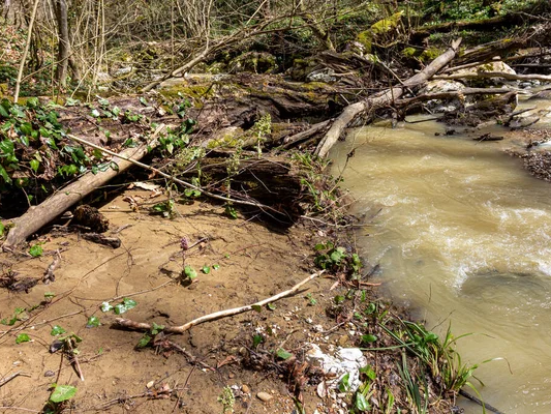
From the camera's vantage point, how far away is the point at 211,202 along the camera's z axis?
4264 millimetres

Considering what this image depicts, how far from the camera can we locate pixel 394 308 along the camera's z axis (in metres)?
3.17

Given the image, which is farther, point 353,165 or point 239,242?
point 353,165

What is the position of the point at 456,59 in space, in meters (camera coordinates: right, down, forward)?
(4.54, -3.70, 8.99)

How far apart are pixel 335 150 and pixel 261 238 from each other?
3.48m

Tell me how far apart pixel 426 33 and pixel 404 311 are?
33.7 feet

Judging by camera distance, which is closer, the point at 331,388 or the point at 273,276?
the point at 331,388

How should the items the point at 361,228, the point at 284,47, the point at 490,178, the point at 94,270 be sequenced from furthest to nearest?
the point at 284,47
the point at 490,178
the point at 361,228
the point at 94,270

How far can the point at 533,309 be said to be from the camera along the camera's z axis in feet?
10.1

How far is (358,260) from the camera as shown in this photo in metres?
3.63

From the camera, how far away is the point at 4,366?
1977mm

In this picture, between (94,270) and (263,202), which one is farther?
(263,202)

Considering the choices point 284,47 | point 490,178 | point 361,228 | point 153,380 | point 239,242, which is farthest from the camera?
point 284,47

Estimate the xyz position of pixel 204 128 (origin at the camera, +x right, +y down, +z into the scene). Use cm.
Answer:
(-102, -112, 518)

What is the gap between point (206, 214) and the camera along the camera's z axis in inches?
157

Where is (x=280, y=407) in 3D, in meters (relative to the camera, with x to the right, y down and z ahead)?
(0.03, 1.17, 2.11)

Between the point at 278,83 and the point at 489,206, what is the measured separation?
14.3ft

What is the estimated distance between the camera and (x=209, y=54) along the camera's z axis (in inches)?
280

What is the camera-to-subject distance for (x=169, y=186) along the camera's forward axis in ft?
13.2

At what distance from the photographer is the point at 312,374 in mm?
2317

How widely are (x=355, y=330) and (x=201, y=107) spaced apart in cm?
394

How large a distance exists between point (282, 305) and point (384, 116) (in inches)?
263

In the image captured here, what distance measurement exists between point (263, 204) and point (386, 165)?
2810 mm
